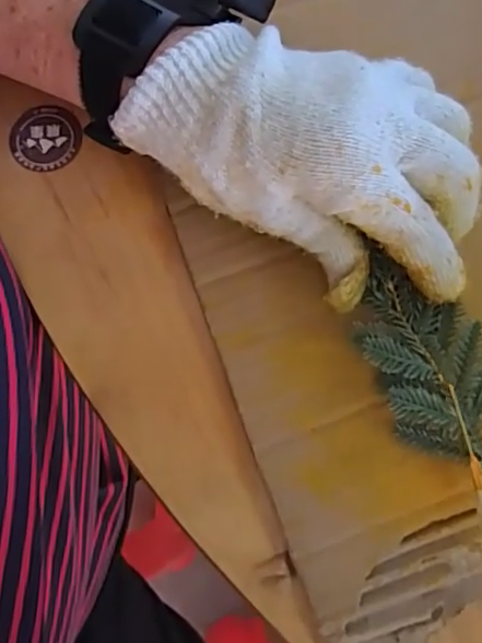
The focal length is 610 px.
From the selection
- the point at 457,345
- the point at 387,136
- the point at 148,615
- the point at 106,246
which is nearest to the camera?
the point at 387,136

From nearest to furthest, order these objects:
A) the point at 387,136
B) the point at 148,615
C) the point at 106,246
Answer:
the point at 387,136 < the point at 106,246 < the point at 148,615

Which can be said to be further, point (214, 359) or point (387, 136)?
point (214, 359)

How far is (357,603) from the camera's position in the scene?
258mm

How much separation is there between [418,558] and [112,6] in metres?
0.252

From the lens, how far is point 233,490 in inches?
10.72

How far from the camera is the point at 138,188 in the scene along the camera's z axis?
289 millimetres

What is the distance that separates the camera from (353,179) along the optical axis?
207 mm

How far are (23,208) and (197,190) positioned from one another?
0.103 m

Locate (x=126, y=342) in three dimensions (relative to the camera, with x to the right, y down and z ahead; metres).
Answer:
(-0.051, 0.007, 0.284)

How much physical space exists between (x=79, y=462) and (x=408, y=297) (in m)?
0.185

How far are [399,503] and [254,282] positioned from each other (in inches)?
4.32

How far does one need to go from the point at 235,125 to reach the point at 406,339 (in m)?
0.114

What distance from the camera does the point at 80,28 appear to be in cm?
23.1

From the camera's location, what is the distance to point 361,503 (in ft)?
0.855

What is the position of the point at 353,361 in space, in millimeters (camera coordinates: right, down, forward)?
(50, 15, 266)

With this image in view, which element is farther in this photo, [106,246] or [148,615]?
[148,615]

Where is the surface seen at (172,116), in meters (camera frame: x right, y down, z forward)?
(-0.025, -0.077, 0.220)

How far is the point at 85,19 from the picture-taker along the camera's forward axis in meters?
0.230

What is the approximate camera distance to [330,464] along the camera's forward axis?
264 millimetres

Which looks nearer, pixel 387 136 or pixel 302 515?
pixel 387 136

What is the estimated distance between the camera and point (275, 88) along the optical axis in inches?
8.27
